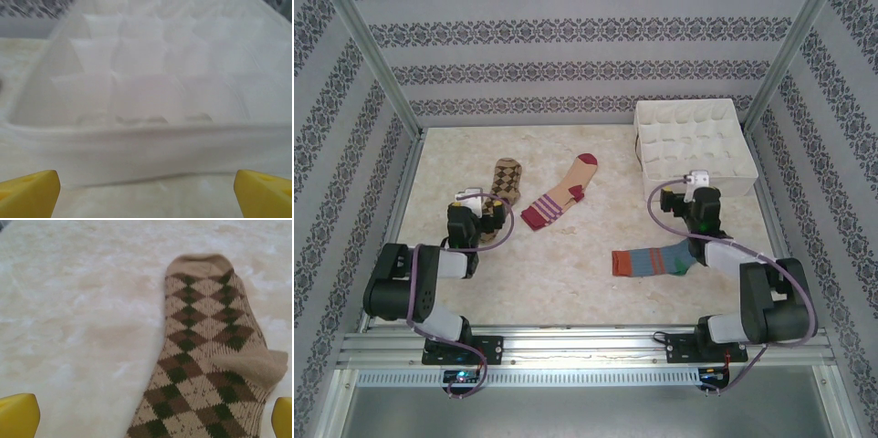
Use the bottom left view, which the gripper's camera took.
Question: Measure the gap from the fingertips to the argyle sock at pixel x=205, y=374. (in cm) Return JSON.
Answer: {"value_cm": 9.3}

